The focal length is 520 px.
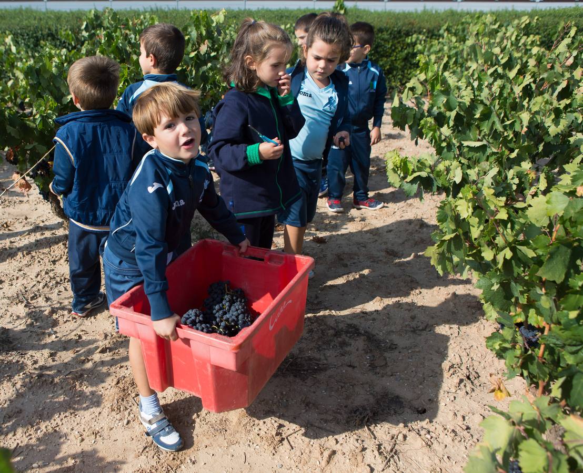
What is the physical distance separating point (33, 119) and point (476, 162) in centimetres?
325

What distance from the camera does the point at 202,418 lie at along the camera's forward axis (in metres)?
2.63

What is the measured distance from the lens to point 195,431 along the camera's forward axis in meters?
2.56

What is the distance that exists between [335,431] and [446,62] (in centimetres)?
479

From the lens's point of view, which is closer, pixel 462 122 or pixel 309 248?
pixel 462 122

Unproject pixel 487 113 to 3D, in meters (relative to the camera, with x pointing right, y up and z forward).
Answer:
(1.22, 0.77, 3.23)

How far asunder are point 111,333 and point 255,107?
1690 millimetres

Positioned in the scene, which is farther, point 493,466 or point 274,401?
point 274,401

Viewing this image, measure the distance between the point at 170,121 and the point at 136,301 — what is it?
0.78 metres

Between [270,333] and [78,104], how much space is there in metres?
1.72

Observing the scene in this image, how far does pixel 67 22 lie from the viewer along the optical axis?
13227 millimetres

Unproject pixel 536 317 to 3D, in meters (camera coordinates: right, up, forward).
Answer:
(1.12, -0.37, 2.36)

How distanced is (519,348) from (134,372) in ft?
5.82

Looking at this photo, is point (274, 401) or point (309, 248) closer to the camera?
point (274, 401)

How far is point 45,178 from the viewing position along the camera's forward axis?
13.4 feet

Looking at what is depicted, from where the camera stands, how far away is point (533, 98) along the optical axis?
3.99 meters

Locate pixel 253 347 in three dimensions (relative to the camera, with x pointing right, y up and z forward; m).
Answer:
(-0.15, -0.44, 2.07)

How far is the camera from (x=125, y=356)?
10.0 ft

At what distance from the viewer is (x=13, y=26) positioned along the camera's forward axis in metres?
12.7

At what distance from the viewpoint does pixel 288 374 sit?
115 inches

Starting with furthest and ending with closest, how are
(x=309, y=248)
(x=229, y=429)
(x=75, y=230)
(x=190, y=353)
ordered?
(x=309, y=248) → (x=75, y=230) → (x=229, y=429) → (x=190, y=353)

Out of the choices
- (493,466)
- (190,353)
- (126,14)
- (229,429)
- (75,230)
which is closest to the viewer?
(493,466)

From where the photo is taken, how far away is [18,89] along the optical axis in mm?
5125
